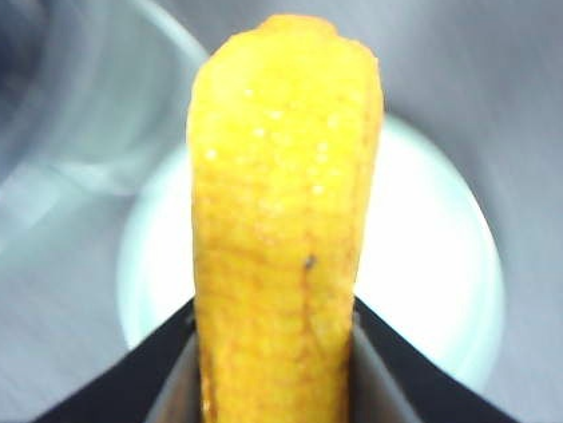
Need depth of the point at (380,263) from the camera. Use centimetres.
34.4

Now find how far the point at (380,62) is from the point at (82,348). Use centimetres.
23.4

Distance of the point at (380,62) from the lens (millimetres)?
339

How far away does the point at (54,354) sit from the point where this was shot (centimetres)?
34.2

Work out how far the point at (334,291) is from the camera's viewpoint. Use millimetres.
100

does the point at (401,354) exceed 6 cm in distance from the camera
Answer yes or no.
yes

